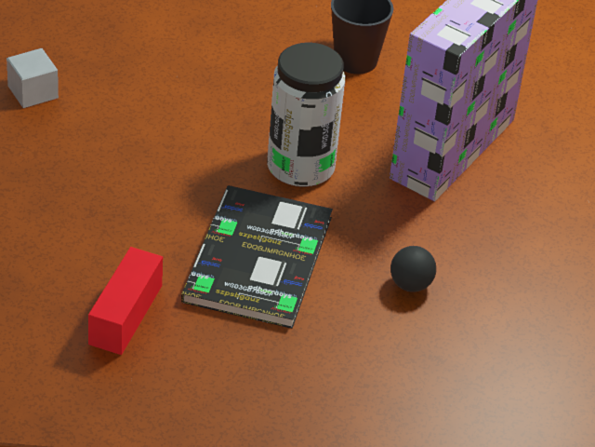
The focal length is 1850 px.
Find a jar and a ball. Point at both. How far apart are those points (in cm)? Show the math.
Jar: pixel (306, 114), depth ≈ 196.9 cm
Ball: pixel (413, 268), depth ≈ 191.0 cm
Difference in the image plane ≈ 19.7 cm
Depth difference = 196.9 - 191.0 = 5.9 cm
Total distance = √(difference in the image plane² + depth difference²) = √(19.7² + 5.9²) = 20.6 cm
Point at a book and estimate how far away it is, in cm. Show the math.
Location: (257, 256)
Edges: (205, 237), (310, 274)
Size in pixels = √((310 - 205)² + (274 - 237)²) = 111 px
Physical size ≈ 12.1 cm
Distance = focal length · physical size / size in pixels = 1850 · 12.1 / 111 = 201.7 cm
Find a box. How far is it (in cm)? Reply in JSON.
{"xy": [458, 88], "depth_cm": 194.9}
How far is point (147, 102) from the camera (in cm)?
213.4
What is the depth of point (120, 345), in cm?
184.1
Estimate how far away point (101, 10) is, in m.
2.253
